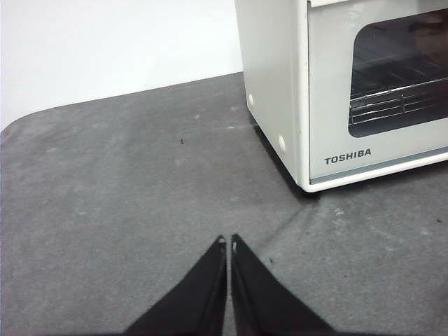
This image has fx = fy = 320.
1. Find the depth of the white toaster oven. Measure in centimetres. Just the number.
24
